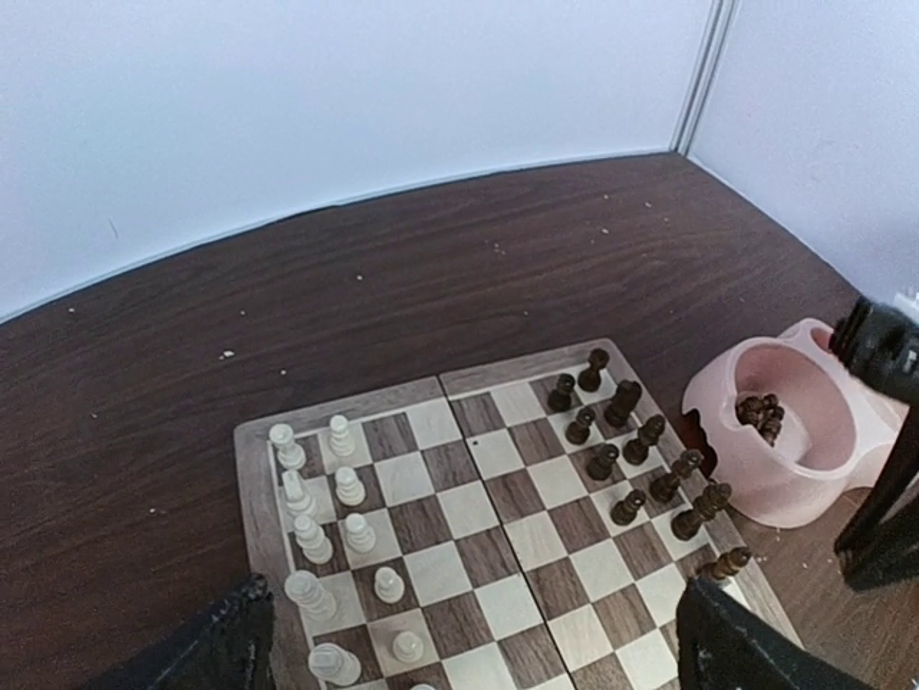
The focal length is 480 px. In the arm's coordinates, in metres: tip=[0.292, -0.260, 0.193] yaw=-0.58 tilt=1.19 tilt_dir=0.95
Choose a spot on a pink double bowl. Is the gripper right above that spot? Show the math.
Pink double bowl: pixel (840, 427)
Going straight down, the gripper lands at: (445, 678)
Offset right in the image ≈ 0.315 m
Offset up in the image ≈ 0.153 m
Image right, in the arm's axes = (cos(yaw), sin(yaw)) = (cos(-0.58), sin(-0.58)) = (0.836, -0.548)
Image up, in the arm's axes = (-sin(yaw), cos(yaw)) = (0.548, 0.836)
Move = offset right × image right + offset up × image up = 0.315 × (0.836, -0.548) + 0.153 × (0.548, 0.836) = (0.347, -0.045) m
New position = tip + move = (0.292, -0.260) + (0.347, -0.045) = (0.639, -0.305) m
Distance to move = √(0.347² + (-0.045)²) = 0.350 m
Lined up (within 0.02 m)? 0.350 ≥ 0.02, so no
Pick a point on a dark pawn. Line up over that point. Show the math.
Dark pawn: pixel (589, 380)
Going straight down, the gripper lands at: (445, 678)
Offset right in the image ≈ 0.093 m
Offset up in the image ≈ 0.191 m
Image right, in the arm's axes = (cos(yaw), sin(yaw)) = (cos(-0.58), sin(-0.58)) = (0.836, -0.548)
Image up, in the arm's axes = (-sin(yaw), cos(yaw)) = (0.548, 0.836)
Move = offset right × image right + offset up × image up = 0.093 × (0.836, -0.548) + 0.191 × (0.548, 0.836) = (0.182, 0.109) m
New position = tip + move = (0.292, -0.260) + (0.182, 0.109) = (0.474, -0.151) m
Distance to move = √(0.182² + 0.109²) = 0.212 m
Already lined up (within 0.02 m)? 0.212 ≥ 0.02, so no
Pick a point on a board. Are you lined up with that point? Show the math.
Board: pixel (532, 592)
Going straight down, the gripper lands at: (445, 678)
Offset right in the image ≈ 0.046 m
Offset up in the image ≈ 0.048 m
Image right, in the arm's axes = (cos(yaw), sin(yaw)) = (cos(-0.58), sin(-0.58)) = (0.836, -0.548)
Image up, in the arm's axes = (-sin(yaw), cos(yaw)) = (0.548, 0.836)
Move = offset right × image right + offset up × image up = 0.046 × (0.836, -0.548) + 0.048 × (0.548, 0.836) = (0.065, 0.015) m
New position = tip + move = (0.292, -0.260) + (0.065, 0.015) = (0.357, -0.245) m
Distance to move = √(0.065² + 0.015²) = 0.067 m
Lined up (within 0.02 m)? 0.067 ≥ 0.02, so no
